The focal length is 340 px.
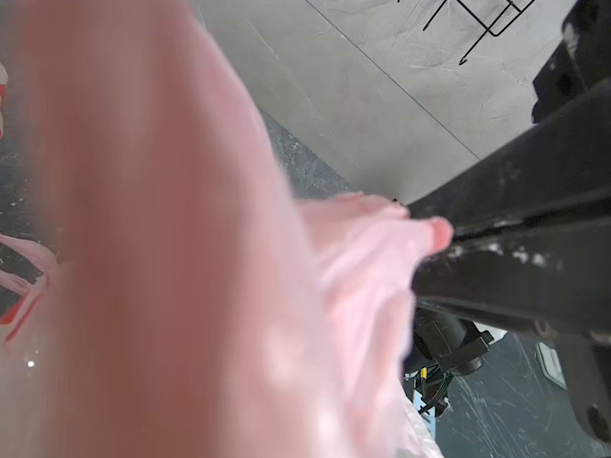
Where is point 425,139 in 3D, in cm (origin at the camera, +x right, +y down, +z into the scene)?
(22.9, -16.1, 63.0)

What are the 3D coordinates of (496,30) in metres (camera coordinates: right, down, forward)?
(0.293, -0.284, 0.488)

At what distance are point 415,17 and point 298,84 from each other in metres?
0.237

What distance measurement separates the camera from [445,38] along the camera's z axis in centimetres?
51.8

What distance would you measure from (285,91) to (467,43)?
33.7 cm

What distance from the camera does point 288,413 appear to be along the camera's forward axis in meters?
0.071

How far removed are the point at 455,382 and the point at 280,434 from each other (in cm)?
56.1

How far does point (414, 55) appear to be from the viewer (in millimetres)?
550

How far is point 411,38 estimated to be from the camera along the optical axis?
0.536 metres

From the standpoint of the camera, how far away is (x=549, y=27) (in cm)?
46.4

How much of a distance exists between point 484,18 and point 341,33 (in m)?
0.226

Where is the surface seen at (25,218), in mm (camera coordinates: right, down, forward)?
(-267, -11, 340)

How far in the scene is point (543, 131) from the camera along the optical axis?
0.206ft

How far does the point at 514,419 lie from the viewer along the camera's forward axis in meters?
0.572

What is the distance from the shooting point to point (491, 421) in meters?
0.542

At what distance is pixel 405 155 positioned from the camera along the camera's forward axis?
662mm

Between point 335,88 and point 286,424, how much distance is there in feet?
2.078

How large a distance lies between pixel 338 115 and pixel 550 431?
0.650 metres
